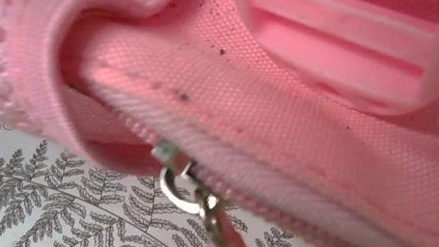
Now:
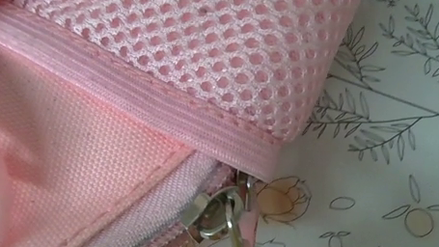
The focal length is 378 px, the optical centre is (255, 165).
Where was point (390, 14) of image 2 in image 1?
out of view
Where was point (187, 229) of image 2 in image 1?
moved
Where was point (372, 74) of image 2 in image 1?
out of view
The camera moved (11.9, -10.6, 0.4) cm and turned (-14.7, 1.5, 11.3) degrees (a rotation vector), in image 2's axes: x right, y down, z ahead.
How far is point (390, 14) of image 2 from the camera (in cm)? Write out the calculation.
Match in image 1: out of view, so can't triangulate
Depth by eye ≈ 14.4 cm
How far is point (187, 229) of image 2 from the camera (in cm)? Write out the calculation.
Match in image 1: it moved, so can't triangulate
Depth by eye ≈ 9.3 cm
